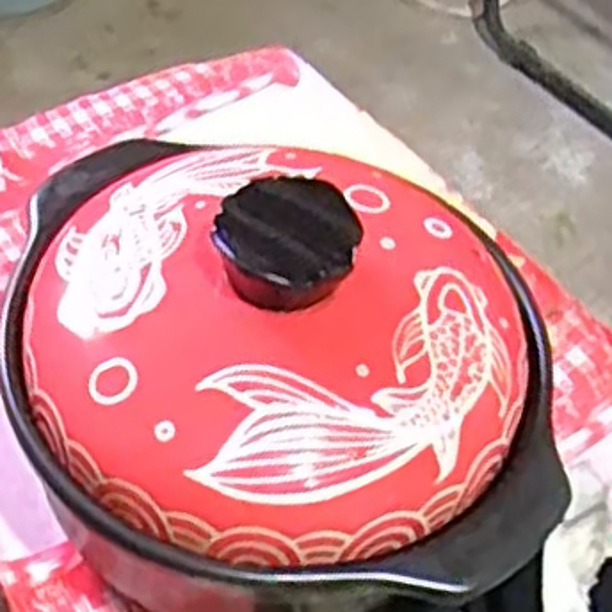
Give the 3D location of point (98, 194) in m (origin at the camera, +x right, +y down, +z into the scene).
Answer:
(-0.100, -0.054, 0.532)

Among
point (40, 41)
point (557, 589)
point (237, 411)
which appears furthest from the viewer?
point (40, 41)

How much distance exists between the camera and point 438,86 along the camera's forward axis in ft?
4.46

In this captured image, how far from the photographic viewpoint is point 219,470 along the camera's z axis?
1.423ft

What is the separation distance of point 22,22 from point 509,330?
94.6cm

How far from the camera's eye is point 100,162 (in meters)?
0.56

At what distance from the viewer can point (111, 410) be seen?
44.8cm

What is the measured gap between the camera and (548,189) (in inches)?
48.92

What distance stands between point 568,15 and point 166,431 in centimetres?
116.0

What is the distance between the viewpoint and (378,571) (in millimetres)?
439

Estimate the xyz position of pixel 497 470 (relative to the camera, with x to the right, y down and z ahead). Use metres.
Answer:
(0.078, 0.069, 0.477)

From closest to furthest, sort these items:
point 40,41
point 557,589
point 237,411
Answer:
point 237,411
point 557,589
point 40,41

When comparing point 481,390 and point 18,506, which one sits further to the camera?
point 18,506

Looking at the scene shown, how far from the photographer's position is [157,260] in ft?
1.60

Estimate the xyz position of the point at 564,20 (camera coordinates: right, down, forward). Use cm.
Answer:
(31.5, -35.2, 144.8)

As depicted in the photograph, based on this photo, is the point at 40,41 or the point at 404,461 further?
the point at 40,41

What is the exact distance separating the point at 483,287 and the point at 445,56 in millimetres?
921

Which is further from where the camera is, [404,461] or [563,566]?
[563,566]

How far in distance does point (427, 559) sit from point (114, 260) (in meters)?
0.18

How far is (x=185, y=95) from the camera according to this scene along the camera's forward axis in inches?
30.84

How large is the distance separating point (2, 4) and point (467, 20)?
1.847 feet

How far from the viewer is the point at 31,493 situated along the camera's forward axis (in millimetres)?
563

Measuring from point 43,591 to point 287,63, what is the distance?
42.4cm
